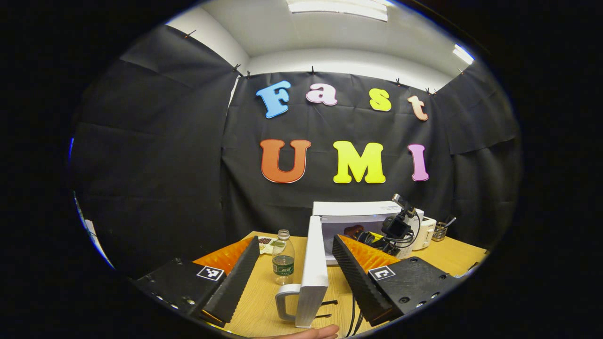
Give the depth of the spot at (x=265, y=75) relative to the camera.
0.972 m.
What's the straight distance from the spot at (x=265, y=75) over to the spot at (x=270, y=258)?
1.360 m.
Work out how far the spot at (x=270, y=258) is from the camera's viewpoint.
0.460 m.
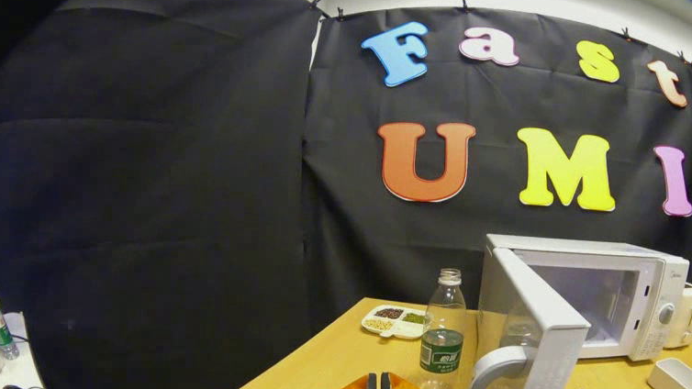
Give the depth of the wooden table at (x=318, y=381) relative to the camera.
0.351 m.
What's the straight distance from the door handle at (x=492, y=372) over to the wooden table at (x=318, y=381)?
0.321 m.
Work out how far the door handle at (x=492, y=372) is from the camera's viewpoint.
0.131 m.
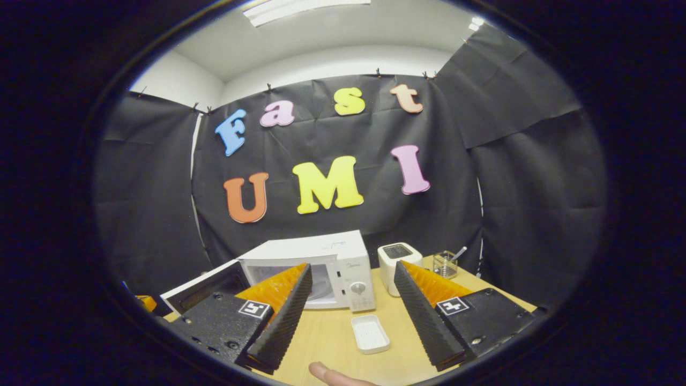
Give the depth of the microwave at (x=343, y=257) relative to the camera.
0.405 m.
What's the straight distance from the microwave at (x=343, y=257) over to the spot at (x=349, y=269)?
0.041 m.
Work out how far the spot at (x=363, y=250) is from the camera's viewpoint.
0.445 m.
